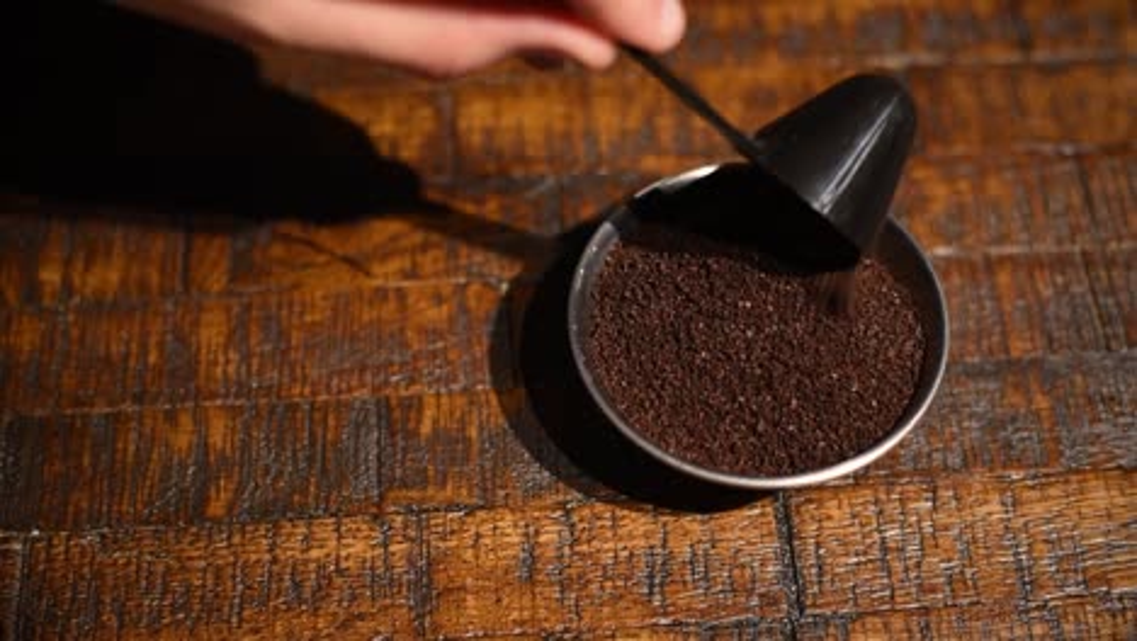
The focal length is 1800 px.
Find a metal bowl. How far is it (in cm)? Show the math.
Location: (885, 253)
Opposite edges: (569, 312), (943, 365)
Apparent size = sqrt((943 - 569)**2 + (365 - 312)**2) = 378 px
True size ~ 9.7 cm
Distance from the camera = focal length * true size / apparent size = 1800 * 9.7 / 378 = 46.2 cm
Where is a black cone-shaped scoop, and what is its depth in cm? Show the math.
Location: (824, 154)
Opposite edges: (623, 47), (895, 188)
Apparent size = sqrt((895 - 623)**2 + (188 - 47)**2) = 306 px
True size ~ 7.3 cm
Distance from the camera = focal length * true size / apparent size = 1800 * 7.3 / 306 = 42.9 cm
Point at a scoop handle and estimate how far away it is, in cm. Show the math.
Location: (696, 103)
Opposite edges: (620, 44), (761, 161)
Apparent size = sqrt((761 - 620)**2 + (161 - 44)**2) = 183 px
True size ~ 4.3 cm
Distance from the camera = focal length * true size / apparent size = 1800 * 4.3 / 183 = 42.3 cm
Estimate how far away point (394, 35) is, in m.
0.417
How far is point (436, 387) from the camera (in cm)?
47.2
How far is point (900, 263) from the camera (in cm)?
46.5
